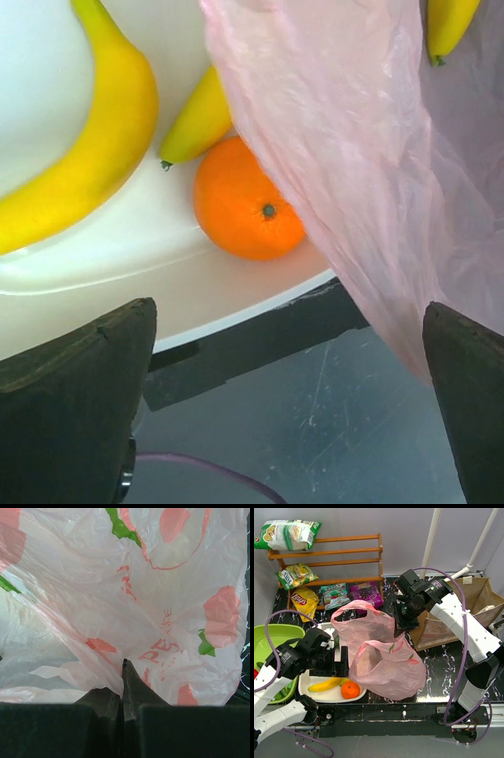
- What lateral offset separates the long banana at pixel (105, 146) from the gripper's fingertips?
A: right by 0.099 metres
B: left by 0.099 metres
- B
- How far does the hand have to reach forward to get level with the long banana at pixel (105, 146)?
A: 0.118 metres
B: 0.055 metres
- A
